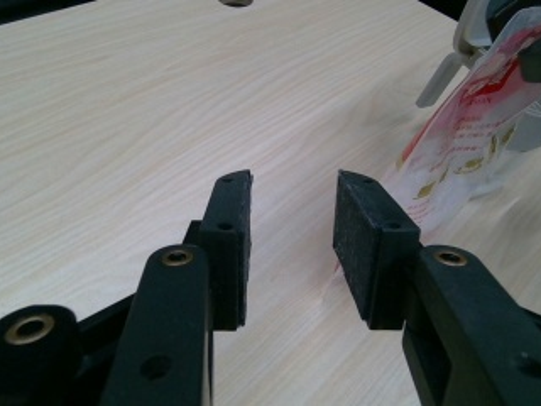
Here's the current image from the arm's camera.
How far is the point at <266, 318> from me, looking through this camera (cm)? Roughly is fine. 25 cm
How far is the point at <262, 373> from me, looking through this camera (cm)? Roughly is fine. 23 cm
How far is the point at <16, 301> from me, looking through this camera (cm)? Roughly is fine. 24 cm
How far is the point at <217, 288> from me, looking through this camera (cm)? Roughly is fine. 8 cm
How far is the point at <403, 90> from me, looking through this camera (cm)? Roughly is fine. 42 cm
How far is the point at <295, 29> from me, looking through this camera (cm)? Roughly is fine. 48 cm
